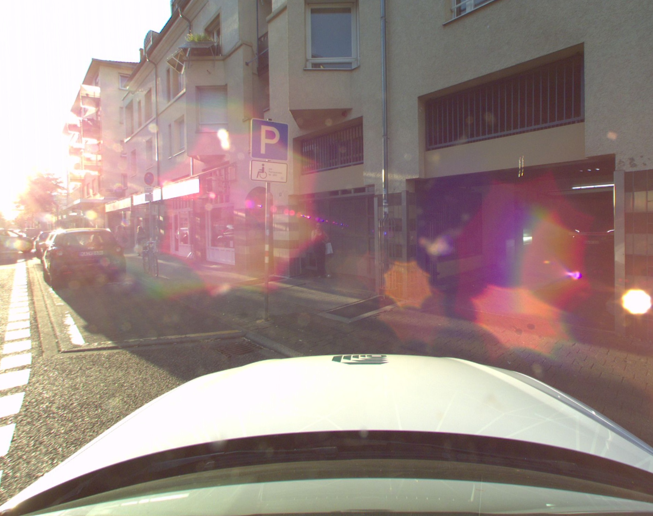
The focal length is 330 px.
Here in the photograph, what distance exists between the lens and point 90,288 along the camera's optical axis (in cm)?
943

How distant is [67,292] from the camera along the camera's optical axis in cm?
888

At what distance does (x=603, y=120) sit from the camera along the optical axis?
3843mm

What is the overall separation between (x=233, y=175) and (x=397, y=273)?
758 cm

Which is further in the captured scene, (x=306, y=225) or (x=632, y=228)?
(x=306, y=225)

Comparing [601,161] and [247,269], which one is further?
[247,269]

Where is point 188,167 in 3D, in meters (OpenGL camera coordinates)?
(-5.97, 3.96, -14.84)

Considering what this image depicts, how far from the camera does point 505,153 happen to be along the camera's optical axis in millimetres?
4941

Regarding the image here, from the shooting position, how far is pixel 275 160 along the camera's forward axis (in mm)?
5309

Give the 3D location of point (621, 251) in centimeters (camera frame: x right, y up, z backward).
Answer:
(369, 7, -386)

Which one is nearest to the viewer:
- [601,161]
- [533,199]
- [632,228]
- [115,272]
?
[632,228]

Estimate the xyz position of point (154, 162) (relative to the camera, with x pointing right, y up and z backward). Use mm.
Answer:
(-9324, 5210, -18705)

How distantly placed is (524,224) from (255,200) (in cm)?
928

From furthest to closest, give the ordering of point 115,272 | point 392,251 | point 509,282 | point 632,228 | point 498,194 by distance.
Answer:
point 115,272 > point 498,194 > point 509,282 > point 392,251 > point 632,228

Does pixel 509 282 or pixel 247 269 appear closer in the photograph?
pixel 509 282

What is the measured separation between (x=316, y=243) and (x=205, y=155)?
596cm

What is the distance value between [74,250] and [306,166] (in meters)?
6.75

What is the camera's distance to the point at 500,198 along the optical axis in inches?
369

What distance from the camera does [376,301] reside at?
6588 mm

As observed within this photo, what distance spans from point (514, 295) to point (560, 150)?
9.49ft

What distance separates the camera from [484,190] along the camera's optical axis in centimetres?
914

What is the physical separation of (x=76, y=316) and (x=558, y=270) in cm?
1106

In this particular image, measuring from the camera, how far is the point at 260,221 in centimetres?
1188
